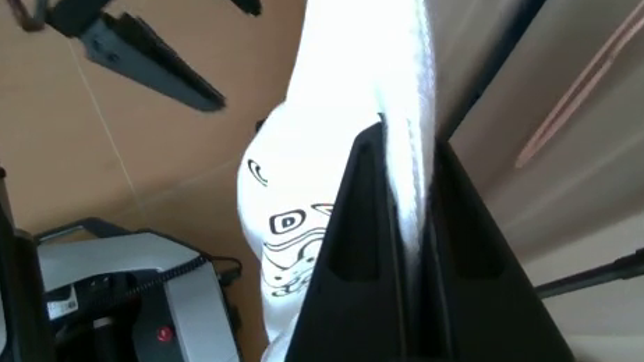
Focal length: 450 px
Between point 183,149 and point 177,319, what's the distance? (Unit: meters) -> They're about 0.499m apart.
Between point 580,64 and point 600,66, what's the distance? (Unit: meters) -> They're about 0.041m apart.
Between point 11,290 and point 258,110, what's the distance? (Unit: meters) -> They're about 1.017m apart.
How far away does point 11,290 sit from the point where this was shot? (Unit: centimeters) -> That's 39.1cm.
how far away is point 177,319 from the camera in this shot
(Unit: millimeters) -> About 1007mm from the camera.
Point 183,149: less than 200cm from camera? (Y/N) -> Y
